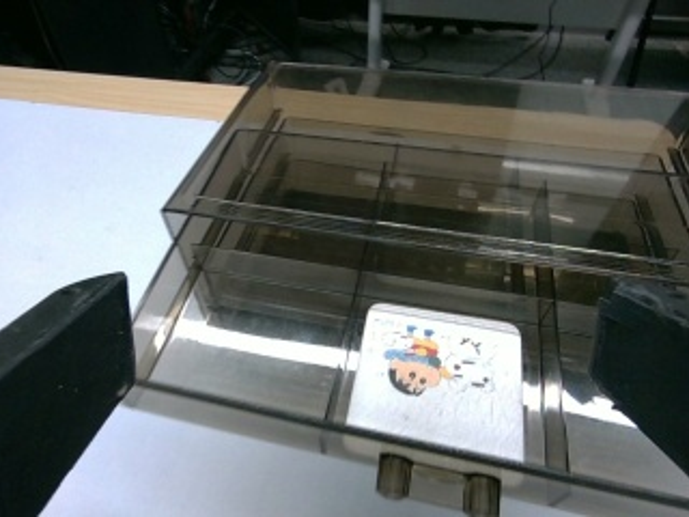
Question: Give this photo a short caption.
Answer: Gripper over a clear drawer box

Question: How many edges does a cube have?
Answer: A cube has 12 edges.

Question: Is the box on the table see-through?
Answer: Yes, it's tinted but see-through.

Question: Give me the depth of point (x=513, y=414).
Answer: I'd say 0.157 m.

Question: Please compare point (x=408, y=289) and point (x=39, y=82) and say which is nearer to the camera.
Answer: The closer one is point (x=408, y=289).

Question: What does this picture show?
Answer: Two dark gripper fingers reach toward a smoky transparent box with an open drawer, which holds a white square item with a cartoon figure on it.

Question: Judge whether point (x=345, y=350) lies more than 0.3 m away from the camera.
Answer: no

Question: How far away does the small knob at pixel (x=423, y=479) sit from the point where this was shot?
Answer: Maybe 0.138 m.

